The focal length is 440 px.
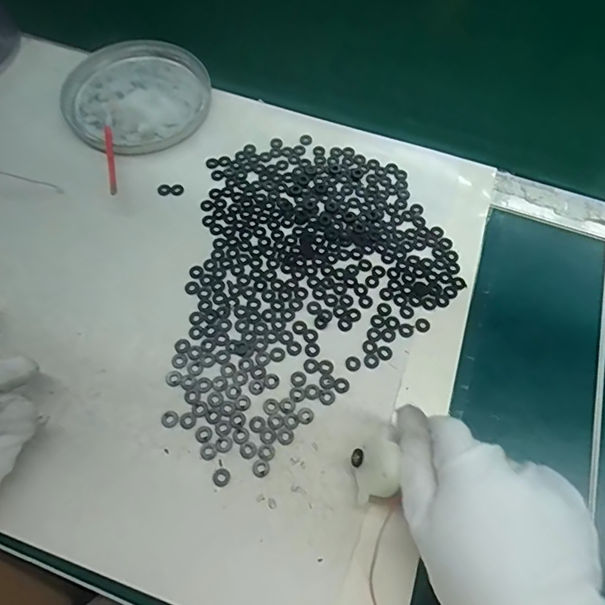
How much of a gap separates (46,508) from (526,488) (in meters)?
0.27

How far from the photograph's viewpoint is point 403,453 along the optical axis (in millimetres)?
251

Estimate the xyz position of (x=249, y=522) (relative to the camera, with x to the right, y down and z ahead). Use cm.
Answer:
(-3.2, 13.1, 26.2)

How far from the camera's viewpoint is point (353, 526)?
0.26m

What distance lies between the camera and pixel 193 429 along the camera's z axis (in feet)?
0.94

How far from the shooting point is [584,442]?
0.29 meters

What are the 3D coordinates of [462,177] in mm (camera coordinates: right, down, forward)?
(139, -108, 383)

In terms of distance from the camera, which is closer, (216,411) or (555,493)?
(555,493)

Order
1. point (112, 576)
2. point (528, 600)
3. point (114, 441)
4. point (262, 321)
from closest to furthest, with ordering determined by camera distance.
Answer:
point (528, 600), point (112, 576), point (114, 441), point (262, 321)

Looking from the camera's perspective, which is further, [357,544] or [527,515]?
[357,544]

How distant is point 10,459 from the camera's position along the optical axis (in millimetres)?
251

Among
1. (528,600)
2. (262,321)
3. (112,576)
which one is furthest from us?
(262,321)

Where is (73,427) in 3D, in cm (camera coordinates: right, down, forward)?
(-14.8, 8.0, 28.4)

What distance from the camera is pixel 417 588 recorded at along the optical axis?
253 millimetres

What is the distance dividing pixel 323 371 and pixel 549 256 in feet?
0.67

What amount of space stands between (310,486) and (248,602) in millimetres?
69

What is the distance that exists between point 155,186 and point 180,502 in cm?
24.2

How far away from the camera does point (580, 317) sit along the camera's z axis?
1.078 feet

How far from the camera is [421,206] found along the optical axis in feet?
1.20

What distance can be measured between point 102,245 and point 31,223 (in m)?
0.05

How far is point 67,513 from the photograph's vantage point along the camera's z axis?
0.860 ft

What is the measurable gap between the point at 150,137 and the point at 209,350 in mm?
200

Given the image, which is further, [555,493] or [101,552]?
[101,552]
